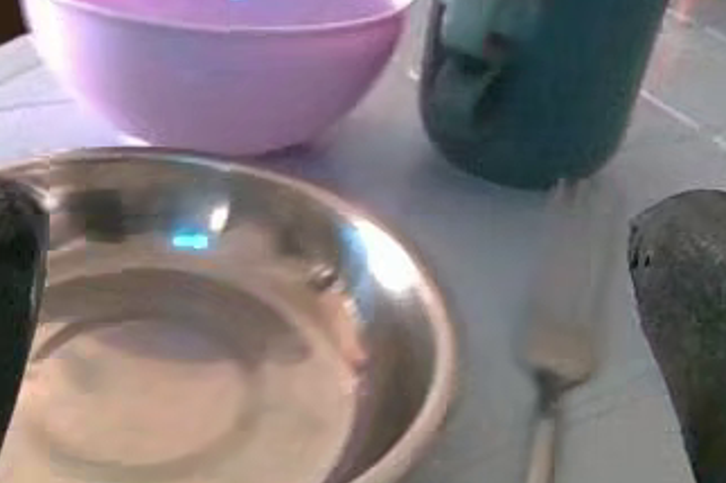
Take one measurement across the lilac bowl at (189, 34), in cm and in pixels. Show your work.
Physical size ≈ 12.2 cm
Opposite edges: (25, 15), (388, 57)
Apparent size = √((388 - 25)² + (57 - 15)²) = 365 px
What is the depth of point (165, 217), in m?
0.260
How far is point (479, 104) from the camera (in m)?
0.311
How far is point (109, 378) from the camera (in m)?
0.225
